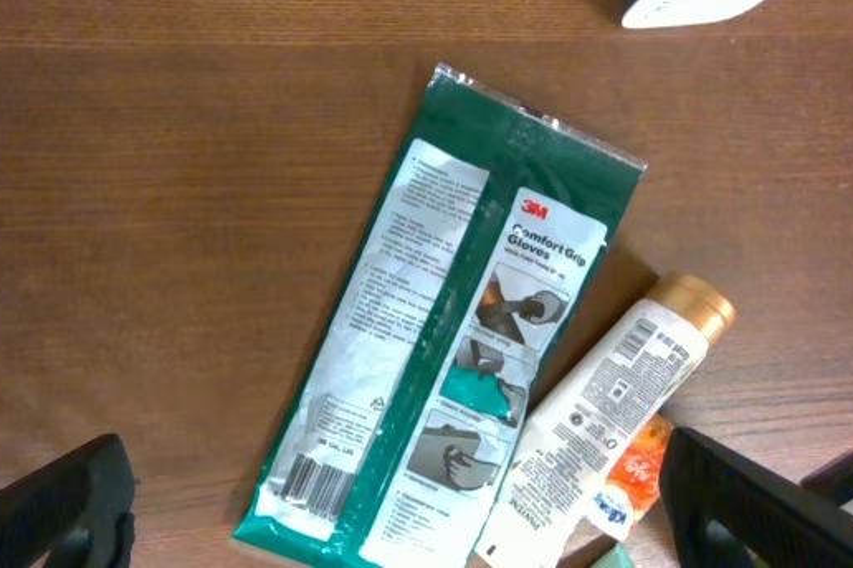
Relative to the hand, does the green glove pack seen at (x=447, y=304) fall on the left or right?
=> right
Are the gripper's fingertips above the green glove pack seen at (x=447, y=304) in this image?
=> no
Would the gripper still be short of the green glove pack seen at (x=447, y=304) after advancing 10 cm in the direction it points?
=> yes
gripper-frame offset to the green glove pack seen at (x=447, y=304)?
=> right: 2.8 cm, then down: 8.5 cm, then forward: 20.5 cm
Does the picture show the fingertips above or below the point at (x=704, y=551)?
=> above
